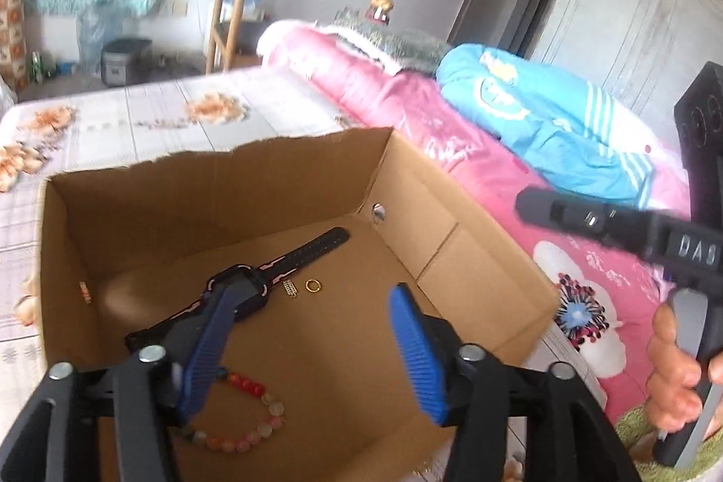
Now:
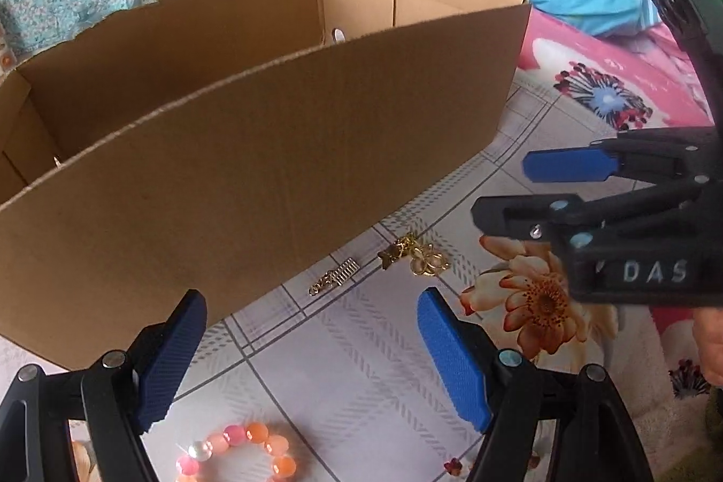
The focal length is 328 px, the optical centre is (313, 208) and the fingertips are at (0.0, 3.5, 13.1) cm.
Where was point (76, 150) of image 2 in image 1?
[103, 277]
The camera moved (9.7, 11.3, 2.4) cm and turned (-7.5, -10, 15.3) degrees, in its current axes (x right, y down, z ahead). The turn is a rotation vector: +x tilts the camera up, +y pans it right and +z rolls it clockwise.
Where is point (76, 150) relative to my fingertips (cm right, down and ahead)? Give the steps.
Same point in image 1: (103, 277)
Lens distortion: too large to triangulate
Depth by eye ≈ 24.2 cm
Right of the camera ≈ -21.9 cm
Down from the camera ≈ -5.4 cm
From the fingertips = (right, down, depth) - fingertips = (-21.9, -5.4, 24.2) - (0.0, 3.5, 13.1) = (-21.9, -8.9, 11.1) cm
Between the fingers? no
